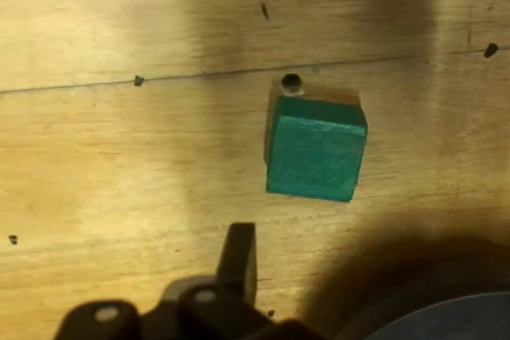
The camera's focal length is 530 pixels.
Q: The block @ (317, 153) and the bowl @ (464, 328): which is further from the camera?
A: The bowl
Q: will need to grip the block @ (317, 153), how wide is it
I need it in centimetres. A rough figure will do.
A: 4 cm
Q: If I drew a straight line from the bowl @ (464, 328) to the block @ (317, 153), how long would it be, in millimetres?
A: 131 mm
